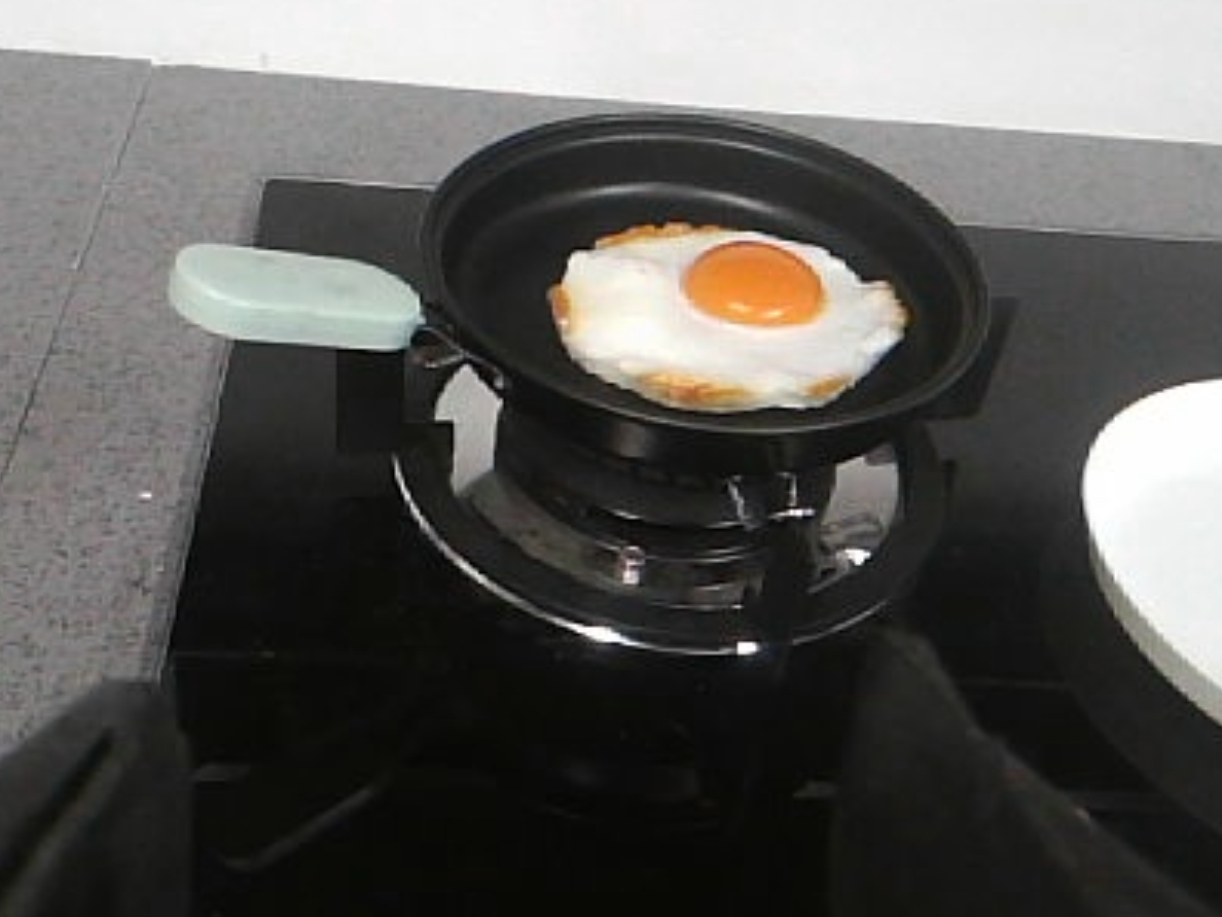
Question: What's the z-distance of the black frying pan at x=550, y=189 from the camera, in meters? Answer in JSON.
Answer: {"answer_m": 0.484}

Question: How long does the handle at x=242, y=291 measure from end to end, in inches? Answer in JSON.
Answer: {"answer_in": 2.5}

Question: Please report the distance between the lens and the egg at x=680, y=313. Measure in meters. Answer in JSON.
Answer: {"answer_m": 0.432}

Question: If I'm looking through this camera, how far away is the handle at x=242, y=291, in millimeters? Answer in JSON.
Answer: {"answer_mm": 350}

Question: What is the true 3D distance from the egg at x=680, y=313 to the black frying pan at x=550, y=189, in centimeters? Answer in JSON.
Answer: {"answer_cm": 7.7}

